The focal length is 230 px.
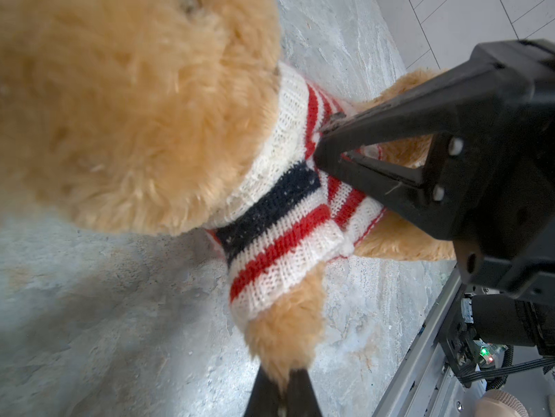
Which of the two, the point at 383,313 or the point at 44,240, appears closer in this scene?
the point at 44,240

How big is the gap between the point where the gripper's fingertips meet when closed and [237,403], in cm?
7.9

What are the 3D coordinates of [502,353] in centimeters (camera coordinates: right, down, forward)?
(36.0, 21.6, 35.1)

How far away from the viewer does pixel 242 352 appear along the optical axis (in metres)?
0.150

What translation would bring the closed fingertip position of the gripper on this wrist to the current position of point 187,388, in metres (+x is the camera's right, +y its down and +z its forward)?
(-0.052, 0.039, 0.036)

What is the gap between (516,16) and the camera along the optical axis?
0.467 m

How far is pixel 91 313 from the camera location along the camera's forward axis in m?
0.116

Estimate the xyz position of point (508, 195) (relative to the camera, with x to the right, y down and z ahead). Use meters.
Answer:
(0.089, -0.005, 0.088)

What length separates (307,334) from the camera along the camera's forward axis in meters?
0.077

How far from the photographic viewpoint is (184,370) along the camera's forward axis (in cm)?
12.9

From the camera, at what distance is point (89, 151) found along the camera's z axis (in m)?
0.059

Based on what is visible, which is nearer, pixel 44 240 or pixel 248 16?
pixel 248 16

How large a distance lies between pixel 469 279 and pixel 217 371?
0.465ft

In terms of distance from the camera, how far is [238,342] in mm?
151

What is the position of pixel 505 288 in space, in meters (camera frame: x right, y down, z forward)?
(0.093, 0.031, 0.091)

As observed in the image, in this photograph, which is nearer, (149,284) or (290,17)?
(149,284)

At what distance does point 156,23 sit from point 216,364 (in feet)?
0.506

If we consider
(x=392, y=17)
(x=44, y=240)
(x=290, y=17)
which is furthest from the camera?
(x=392, y=17)

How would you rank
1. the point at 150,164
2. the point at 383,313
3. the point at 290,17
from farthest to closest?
the point at 290,17, the point at 383,313, the point at 150,164

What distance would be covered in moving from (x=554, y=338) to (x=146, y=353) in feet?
1.349

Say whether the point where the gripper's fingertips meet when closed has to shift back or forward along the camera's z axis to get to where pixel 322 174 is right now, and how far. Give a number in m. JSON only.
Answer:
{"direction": "forward", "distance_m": 0.036}

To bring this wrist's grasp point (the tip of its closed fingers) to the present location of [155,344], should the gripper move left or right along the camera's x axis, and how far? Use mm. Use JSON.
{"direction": "left", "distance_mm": 68}

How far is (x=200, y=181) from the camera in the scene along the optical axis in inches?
2.97

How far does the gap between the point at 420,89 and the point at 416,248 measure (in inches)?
3.38

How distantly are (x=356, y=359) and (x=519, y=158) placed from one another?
188 millimetres

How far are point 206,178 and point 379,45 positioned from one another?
0.567m

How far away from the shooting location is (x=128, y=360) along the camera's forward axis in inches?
4.62
